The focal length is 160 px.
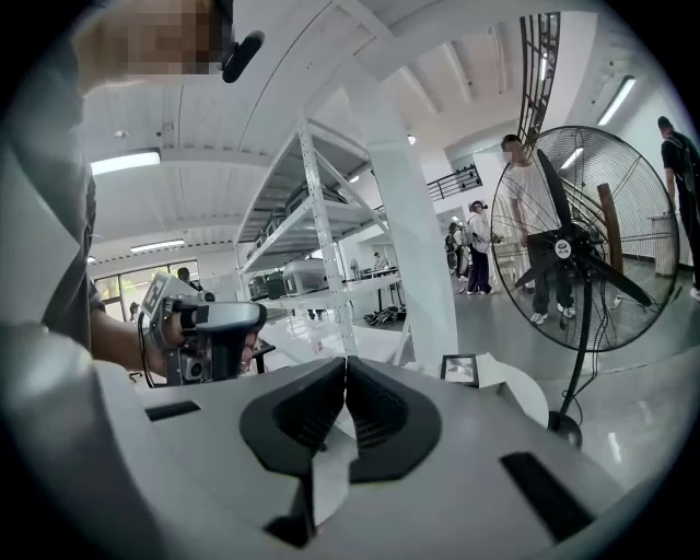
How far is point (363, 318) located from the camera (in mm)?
2815

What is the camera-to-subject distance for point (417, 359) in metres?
0.911

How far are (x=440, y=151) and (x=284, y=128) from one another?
5170 mm

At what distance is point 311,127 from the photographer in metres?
0.666

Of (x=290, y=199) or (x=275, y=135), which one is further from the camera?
(x=275, y=135)

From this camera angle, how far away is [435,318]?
80.6 cm

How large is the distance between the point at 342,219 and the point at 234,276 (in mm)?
4460

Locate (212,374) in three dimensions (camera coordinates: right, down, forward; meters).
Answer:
(-0.180, 0.128, 0.160)

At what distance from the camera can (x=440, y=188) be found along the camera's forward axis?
4.579 m

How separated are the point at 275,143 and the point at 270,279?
174.1 cm

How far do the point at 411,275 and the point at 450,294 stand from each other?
0.257 m

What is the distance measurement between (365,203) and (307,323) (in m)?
1.605

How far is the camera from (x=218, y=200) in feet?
7.751

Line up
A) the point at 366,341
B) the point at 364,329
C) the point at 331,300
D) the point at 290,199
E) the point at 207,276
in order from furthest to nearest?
1. the point at 207,276
2. the point at 364,329
3. the point at 366,341
4. the point at 290,199
5. the point at 331,300

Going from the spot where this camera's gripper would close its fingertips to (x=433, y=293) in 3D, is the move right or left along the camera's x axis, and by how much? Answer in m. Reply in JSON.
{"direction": "right", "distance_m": 0.435}

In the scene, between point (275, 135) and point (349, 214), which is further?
point (275, 135)

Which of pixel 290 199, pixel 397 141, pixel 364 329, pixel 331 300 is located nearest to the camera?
pixel 331 300

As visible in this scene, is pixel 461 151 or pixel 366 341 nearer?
pixel 366 341

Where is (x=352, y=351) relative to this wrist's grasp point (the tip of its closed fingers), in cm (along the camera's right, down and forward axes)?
(1.6, 24.8, 52.6)

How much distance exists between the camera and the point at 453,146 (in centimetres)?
395.2

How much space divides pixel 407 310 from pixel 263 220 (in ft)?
5.169

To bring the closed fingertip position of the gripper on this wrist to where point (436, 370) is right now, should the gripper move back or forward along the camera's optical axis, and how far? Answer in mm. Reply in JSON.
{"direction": "forward", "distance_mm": 359}

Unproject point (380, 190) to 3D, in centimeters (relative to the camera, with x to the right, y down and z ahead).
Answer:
(17.2, -50.2, 89.1)

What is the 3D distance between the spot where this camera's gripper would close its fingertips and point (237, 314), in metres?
0.128

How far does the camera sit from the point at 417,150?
4.538 m

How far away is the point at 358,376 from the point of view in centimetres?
8.5

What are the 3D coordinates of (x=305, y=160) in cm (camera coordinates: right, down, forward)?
(-19.2, -50.2, 61.1)
